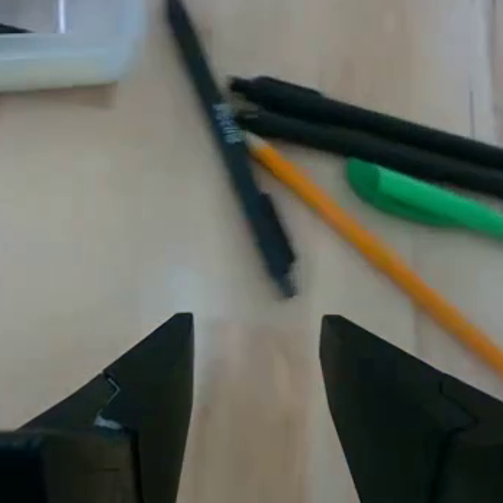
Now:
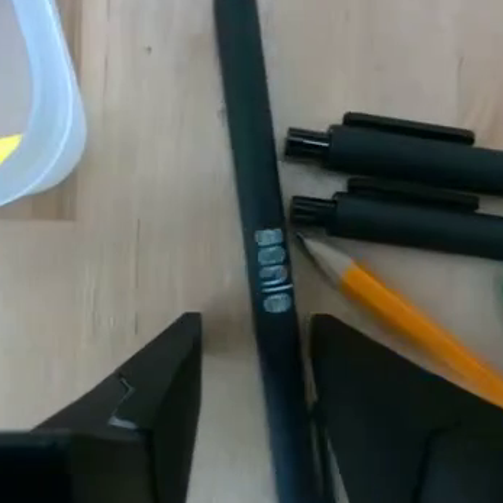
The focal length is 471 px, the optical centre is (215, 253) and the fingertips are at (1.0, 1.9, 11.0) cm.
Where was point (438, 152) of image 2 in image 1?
[307, 98]
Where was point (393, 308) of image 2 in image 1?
[287, 170]
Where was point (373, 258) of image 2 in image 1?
[277, 147]
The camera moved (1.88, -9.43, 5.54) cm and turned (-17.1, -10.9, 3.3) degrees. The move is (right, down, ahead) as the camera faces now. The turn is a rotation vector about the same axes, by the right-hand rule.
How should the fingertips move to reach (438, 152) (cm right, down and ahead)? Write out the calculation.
In image 1: (307, 98)
Lens distortion: small
With the camera's turn undone = (307, 98) rotated by (17.1, 10.9, -3.3) degrees = (415, -108)
Disparity in y = -108 - 152 = -260 px
Pixels from centre = -108 - 253 = -361 px
Depth = (focal length * move down - pixels from centre * move ahead) / disparity = (471 * (-9.43) - (-361) * 5.54) / (-260) = (-4441.53 - (-1999.94)) / (-260) = -2441.59 / (-260) = 9.4 cm
Right of the camera = (x - centre x) * depth / focal length = (438 - 215) * 9.4 / 471 = 4.5 cm
Down from the camera = (y - centre y) * depth / focal length = (152 - 253) * 9.4 / 471 = -2.0 cm
Offset = (right, down, depth) - fingertips = (4.5, -2.0, 9.4) - (1.0, 1.9, 11.0) = (3.5, -3.9, -1.6) cm
Between the fingers? no
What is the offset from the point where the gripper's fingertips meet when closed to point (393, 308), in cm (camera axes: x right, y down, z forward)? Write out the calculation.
In image 1: (287, 170)
Lens distortion: small
With the camera's turn undone = (287, 170) rotated by (17.1, 10.9, -3.3) degrees = (387, -5)
Disparity in y = -5 - 308 = -313 px
Pixels from centre = -5 - 253 = -258 px
Depth = (focal length * move down - pixels from centre * move ahead) / disparity = (471 * (-9.43) - (-258) * 5.54) / (-313) = (-4441.53 - (-1429.32)) / (-313) = -3012.21 / (-313) = 9.6 cm
Right of the camera = (x - centre x) * depth / focal length = (393 - 215) * 9.6 / 471 = 3.6 cm
Down from the camera = (y - centre y) * depth / focal length = (308 - 253) * 9.6 / 471 = 1.1 cm
Offset = (right, down, depth) - fingertips = (3.6, 1.1, 9.6) - (1.0, 1.9, 11.0) = (2.6, -0.8, -1.4) cm
Between the fingers? maybe
